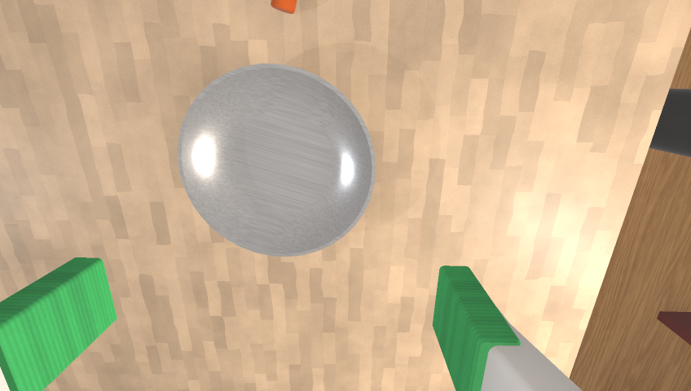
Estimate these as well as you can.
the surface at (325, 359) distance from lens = 0.349 metres
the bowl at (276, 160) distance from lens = 0.268 metres
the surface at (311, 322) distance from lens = 0.332 metres
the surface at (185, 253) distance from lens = 0.307 metres
